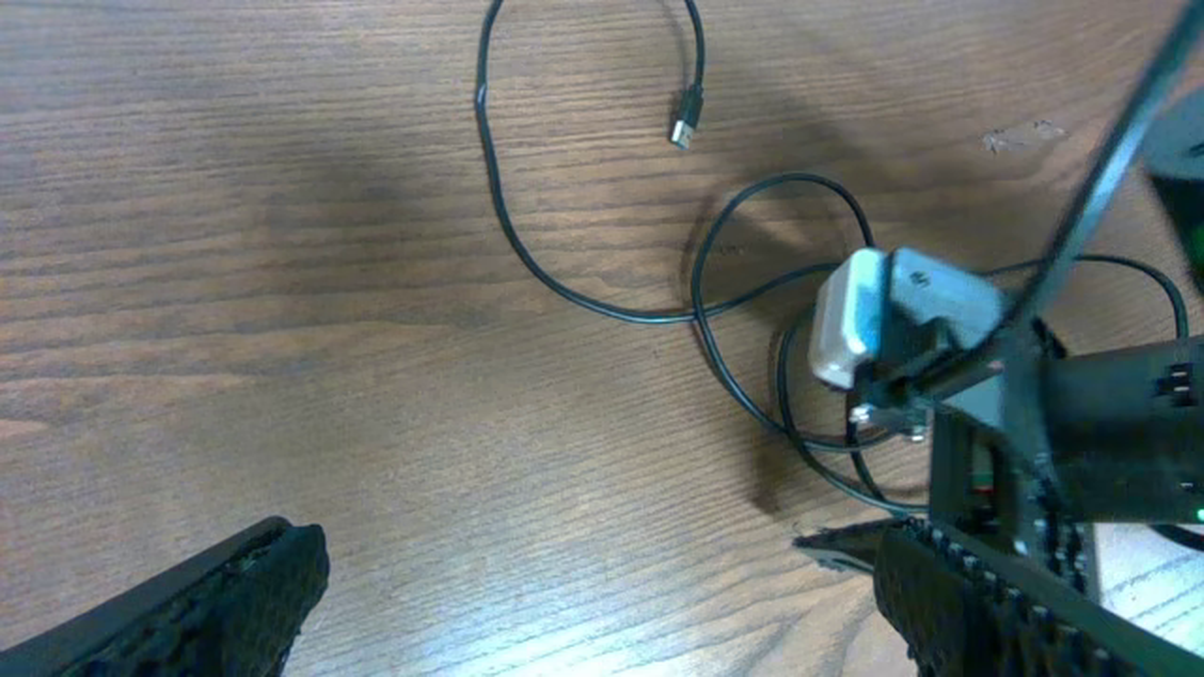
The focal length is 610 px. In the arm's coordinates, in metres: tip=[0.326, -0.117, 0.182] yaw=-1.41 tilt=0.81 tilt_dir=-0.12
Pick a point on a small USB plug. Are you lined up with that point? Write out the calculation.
Small USB plug: at (691, 100)
Where the gripper would land if it went straight down: (481, 543)
Gap right in the picture ≈ 0.099 m
Gap up in the picture ≈ 0.244 m
Picture right, in the arm's axes = (cos(yaw), sin(yaw)) = (cos(-1.41), sin(-1.41)) = (0.160, -0.987)
Picture up, in the arm's axes = (-sin(yaw), cos(yaw)) = (0.987, 0.160)
Move = gap right * picture right + gap up * picture up = 0.099 * (0.160, -0.987) + 0.244 * (0.987, 0.160) = (0.257, -0.059) m
Goal = tip + move = (0.326, -0.117) + (0.257, -0.059) = (0.583, -0.176) m
Distance to move = sqrt(0.257^2 + (-0.059)^2) = 0.264 m
Lined up (within 0.02 m)? 0.264 >= 0.02, so no
